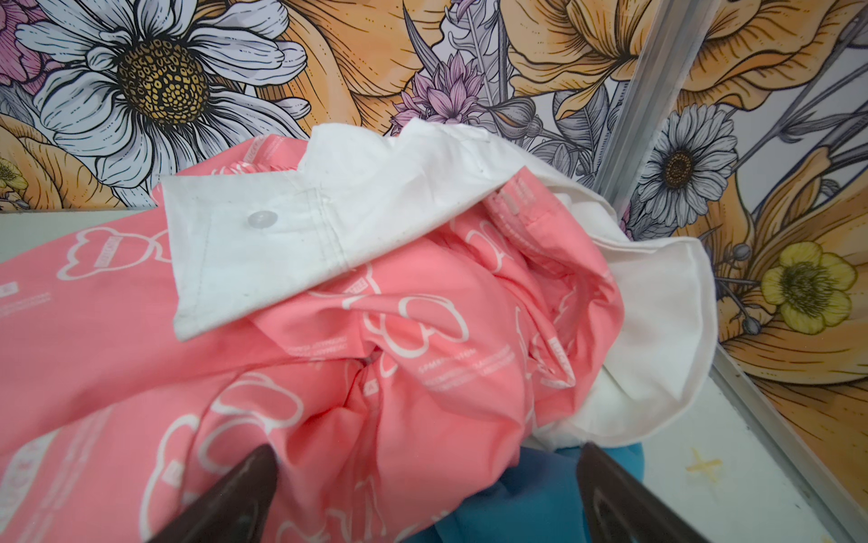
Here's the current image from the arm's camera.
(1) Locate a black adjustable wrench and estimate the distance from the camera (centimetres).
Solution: I can't spot any black adjustable wrench.
